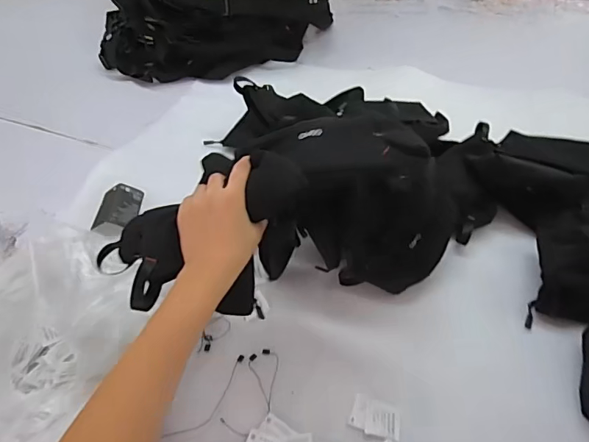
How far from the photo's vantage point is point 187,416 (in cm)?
57.4

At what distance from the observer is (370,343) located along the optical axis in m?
0.64

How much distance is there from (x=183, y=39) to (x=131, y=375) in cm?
103.5

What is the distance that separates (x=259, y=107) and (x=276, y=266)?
0.37 metres

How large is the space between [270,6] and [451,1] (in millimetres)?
703

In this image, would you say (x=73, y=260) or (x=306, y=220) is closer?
(x=306, y=220)

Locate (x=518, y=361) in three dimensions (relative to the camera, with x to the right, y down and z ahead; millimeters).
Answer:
(297, 185, 613)

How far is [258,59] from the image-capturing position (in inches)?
48.22

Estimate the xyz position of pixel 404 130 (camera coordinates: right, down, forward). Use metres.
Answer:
(0.158, -0.133, 0.652)

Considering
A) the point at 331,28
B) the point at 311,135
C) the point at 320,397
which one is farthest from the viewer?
the point at 331,28

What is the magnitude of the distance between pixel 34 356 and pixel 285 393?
353 mm

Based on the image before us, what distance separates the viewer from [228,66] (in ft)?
3.95

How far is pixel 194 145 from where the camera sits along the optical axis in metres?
0.98

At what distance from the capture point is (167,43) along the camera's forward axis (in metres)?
1.20

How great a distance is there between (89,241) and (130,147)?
0.30m

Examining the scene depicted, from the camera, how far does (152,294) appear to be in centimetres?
46.9

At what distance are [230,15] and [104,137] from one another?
1.492ft

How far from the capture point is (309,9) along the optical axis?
4.222 feet

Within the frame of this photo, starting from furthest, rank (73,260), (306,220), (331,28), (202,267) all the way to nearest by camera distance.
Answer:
(331,28), (73,260), (306,220), (202,267)

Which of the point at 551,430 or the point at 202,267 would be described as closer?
the point at 202,267

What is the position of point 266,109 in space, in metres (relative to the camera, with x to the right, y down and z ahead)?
(-0.057, -0.230, 0.910)

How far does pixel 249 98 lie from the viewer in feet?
3.07

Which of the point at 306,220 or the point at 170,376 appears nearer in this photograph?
the point at 170,376
